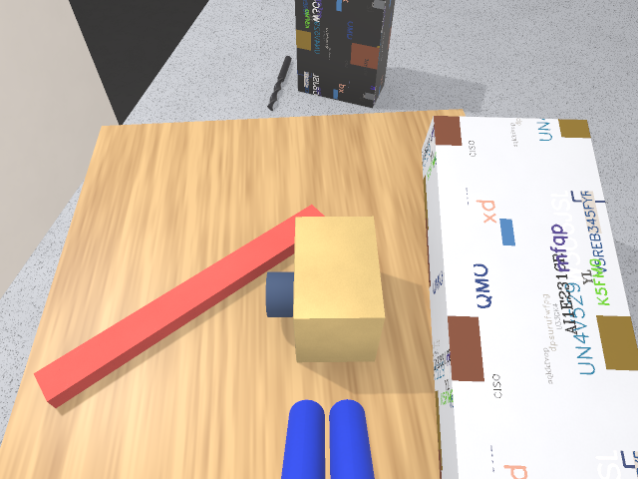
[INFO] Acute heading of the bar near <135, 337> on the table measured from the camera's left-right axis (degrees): 40
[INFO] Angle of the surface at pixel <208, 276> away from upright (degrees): 90
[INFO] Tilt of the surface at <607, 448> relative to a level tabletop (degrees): 15
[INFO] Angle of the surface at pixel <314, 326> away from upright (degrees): 0
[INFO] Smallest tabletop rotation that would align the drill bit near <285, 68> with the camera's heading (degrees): 9
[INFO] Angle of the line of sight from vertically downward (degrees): 38
